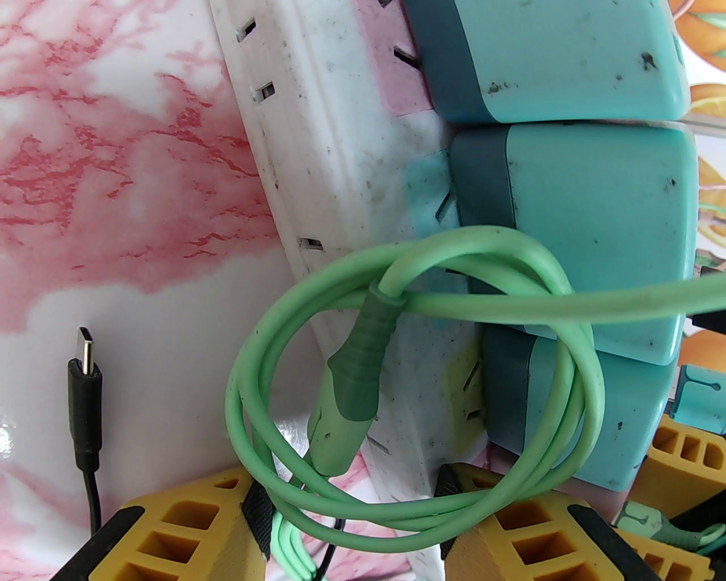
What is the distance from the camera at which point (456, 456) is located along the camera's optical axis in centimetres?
8.6

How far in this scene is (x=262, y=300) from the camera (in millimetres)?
83

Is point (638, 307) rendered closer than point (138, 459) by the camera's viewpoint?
Yes

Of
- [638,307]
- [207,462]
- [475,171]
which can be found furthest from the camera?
[207,462]

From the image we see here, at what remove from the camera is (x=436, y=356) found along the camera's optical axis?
7.2 cm

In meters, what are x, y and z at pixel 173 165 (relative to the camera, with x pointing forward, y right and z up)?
(0.065, -0.035, 0.024)

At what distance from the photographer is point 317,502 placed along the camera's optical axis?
0.06 metres

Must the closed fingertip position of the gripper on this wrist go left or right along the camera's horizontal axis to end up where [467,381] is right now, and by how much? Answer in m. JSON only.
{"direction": "right", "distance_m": 0.030}

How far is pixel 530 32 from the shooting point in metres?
0.04

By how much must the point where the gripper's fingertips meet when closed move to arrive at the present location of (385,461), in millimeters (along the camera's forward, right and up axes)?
(4, 14, 0)

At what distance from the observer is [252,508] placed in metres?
0.07

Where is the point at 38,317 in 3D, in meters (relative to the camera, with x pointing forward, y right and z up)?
(0.053, -0.060, -0.005)

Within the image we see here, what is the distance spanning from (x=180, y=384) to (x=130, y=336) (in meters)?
0.02

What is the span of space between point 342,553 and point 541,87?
0.15 metres

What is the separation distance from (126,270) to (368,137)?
50 millimetres

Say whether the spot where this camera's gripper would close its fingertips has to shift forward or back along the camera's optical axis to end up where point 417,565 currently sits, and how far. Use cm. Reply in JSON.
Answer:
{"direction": "forward", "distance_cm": 3.8}

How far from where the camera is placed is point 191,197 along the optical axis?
69 millimetres

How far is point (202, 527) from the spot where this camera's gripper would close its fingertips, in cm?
3.7

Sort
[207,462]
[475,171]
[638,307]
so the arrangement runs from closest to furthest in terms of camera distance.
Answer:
[638,307] < [475,171] < [207,462]

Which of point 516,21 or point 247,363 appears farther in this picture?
point 247,363

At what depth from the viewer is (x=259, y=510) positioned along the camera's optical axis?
0.08 metres

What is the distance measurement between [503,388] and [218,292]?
0.07 m

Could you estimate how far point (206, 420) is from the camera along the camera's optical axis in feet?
0.26

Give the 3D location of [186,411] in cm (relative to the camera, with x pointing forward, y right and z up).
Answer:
(7.6, -3.7, -2.6)

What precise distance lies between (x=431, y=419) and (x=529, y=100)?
64 mm
